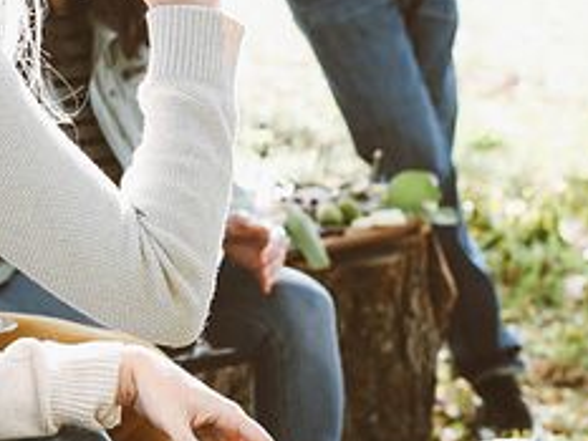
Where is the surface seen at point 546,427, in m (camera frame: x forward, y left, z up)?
(4.53, -0.55, -0.45)

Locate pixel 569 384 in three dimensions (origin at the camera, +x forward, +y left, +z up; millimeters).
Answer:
(4909, -651, -389)

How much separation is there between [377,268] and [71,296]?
6.97ft

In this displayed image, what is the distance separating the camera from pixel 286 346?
10.7 ft

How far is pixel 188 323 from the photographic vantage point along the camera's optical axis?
1.80 m

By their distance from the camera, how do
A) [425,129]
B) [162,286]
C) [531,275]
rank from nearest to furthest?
[162,286]
[425,129]
[531,275]

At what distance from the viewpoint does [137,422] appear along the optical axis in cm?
232

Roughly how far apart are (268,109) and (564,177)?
103 centimetres

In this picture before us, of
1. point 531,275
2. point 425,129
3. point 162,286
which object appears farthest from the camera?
point 531,275

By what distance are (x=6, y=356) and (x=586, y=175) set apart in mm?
4885

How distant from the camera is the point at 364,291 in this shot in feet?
12.6

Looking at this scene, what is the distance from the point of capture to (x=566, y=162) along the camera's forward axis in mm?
7040

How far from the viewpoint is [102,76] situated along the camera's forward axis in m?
3.22

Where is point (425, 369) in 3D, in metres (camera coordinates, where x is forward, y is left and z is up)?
(4.01, -0.25, -0.29)

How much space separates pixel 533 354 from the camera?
16.7ft

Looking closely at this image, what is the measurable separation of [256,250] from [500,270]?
2533 mm

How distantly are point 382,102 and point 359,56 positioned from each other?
0.10 meters

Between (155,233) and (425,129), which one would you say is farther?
(425,129)

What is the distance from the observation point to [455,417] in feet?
14.7

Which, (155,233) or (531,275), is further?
(531,275)

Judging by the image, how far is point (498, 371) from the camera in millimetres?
4333

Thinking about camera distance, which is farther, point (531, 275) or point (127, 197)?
point (531, 275)

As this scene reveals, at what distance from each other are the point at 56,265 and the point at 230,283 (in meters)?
1.57
